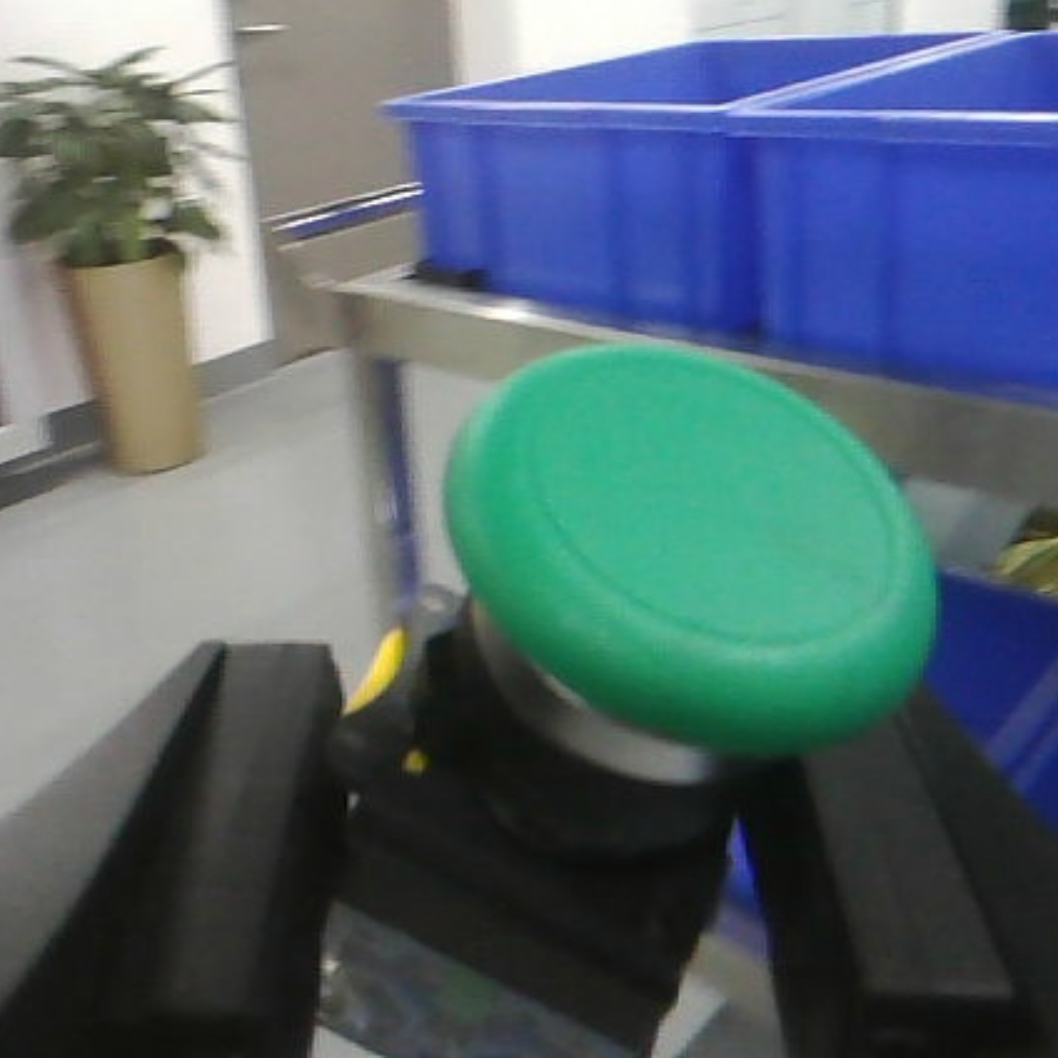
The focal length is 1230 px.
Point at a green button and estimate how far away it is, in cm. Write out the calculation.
Position in the image: (674, 532)
Opposite edges: (490, 399), (900, 700)
Span in the image = √((900 − 490)² + (700 − 399)²) = 509 px
True span ≈ 4.0 cm
Depth = focal length × true span ÷ span in the image = 1230 × 4.0 ÷ 509 = 9.7 cm
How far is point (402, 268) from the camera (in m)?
1.120
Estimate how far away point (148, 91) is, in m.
3.012
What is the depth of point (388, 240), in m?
1.180
